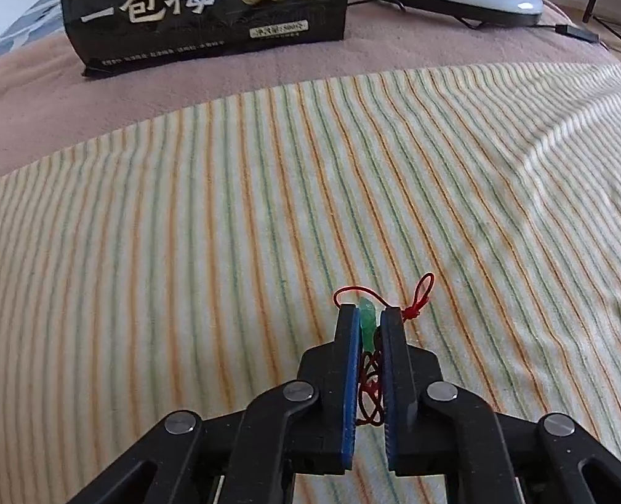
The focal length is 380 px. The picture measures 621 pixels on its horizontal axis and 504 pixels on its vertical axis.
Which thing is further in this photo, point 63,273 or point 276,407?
point 63,273

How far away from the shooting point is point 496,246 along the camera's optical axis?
0.158 metres

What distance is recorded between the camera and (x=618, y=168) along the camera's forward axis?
0.612 feet

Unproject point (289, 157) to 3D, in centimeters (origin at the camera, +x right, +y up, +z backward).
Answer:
(-1.1, 4.9, -19.3)

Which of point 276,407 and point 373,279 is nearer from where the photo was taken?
point 276,407

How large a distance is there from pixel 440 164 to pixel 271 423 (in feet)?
0.528

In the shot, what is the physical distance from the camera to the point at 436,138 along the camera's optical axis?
199 mm

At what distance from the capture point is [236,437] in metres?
0.069

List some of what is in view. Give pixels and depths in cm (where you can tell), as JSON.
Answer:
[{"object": "green pendant", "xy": [366, 322]}, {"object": "striped blanket", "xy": [489, 215], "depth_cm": 16.9}, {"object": "red cord", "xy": [418, 298]}]

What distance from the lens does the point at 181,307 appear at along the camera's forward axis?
0.149 meters

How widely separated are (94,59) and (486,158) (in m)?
0.309

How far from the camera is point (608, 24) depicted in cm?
121.5

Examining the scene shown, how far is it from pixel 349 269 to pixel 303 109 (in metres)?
0.112

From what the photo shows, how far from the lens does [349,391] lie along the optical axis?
8.3 cm

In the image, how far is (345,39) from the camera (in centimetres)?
28.0

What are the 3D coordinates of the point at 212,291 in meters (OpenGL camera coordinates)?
(-0.041, -0.017, -0.153)

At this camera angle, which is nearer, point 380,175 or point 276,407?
point 276,407

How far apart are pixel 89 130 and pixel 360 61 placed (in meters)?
0.204
